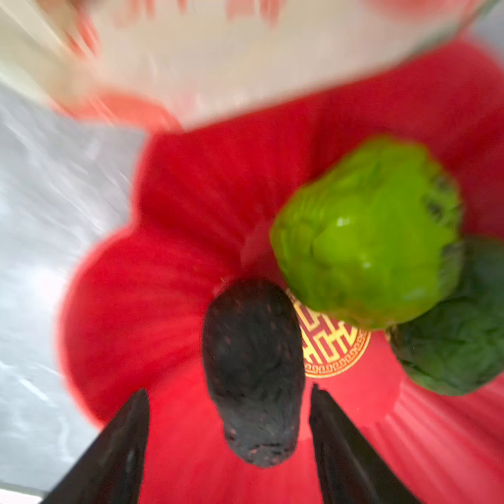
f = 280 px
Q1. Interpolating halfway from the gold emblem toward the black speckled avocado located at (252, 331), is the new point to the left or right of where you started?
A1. left

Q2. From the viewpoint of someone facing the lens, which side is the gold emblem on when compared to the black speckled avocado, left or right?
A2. left

